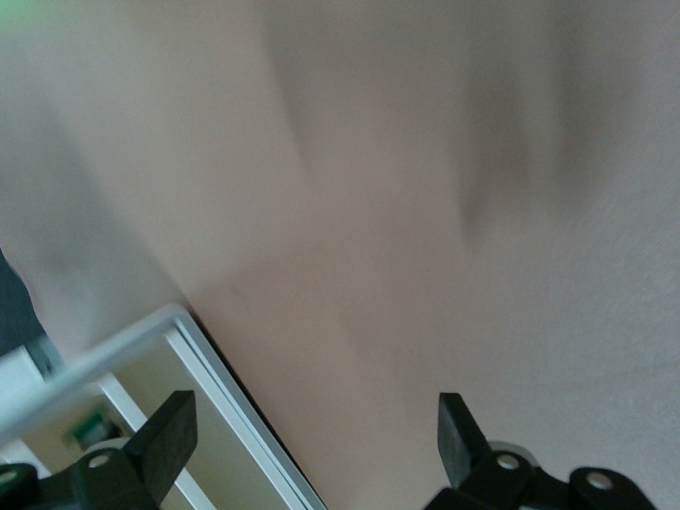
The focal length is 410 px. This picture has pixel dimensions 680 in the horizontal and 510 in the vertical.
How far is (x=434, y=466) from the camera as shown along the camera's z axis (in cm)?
29.9

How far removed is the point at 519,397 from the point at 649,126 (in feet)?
0.498

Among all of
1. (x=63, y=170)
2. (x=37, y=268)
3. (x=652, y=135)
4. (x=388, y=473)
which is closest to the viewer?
(x=652, y=135)

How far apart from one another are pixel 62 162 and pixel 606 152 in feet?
1.444

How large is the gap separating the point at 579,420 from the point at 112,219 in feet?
1.325

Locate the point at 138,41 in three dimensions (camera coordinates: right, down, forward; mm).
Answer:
(-133, -142, 266)

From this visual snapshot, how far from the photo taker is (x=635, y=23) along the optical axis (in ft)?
0.455

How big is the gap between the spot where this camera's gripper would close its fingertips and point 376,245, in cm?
10.6

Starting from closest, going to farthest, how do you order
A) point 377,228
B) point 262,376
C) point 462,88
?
point 462,88
point 377,228
point 262,376

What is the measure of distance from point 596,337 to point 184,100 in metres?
0.274

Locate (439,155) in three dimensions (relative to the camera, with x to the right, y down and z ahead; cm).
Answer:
(4.5, -4.9, 19.5)

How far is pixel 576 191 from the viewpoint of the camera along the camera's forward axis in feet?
0.559

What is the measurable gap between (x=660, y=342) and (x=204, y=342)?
341 millimetres

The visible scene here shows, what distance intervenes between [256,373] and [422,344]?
0.182 meters

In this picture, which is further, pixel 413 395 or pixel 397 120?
pixel 413 395

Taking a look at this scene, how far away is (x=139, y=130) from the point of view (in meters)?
0.306

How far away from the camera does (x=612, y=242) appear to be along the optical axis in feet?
0.564

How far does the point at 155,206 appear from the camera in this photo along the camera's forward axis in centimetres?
33.8

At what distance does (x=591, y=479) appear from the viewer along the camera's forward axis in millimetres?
97

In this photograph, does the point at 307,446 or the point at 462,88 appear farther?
the point at 307,446

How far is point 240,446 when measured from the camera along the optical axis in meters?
0.404

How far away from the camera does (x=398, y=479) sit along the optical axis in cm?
32.9

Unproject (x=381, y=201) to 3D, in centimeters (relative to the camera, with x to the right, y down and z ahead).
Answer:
(2.1, -3.1, 22.2)

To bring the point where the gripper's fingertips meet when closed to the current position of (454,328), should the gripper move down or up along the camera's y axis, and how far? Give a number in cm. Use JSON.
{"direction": "up", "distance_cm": 2.3}

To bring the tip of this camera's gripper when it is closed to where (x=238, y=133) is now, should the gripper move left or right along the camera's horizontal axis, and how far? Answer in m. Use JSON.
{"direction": "left", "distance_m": 0.055}

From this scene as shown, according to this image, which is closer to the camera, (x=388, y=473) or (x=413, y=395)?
(x=413, y=395)

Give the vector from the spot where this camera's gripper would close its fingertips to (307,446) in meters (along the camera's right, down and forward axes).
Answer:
(-0.023, 0.113, 0.220)
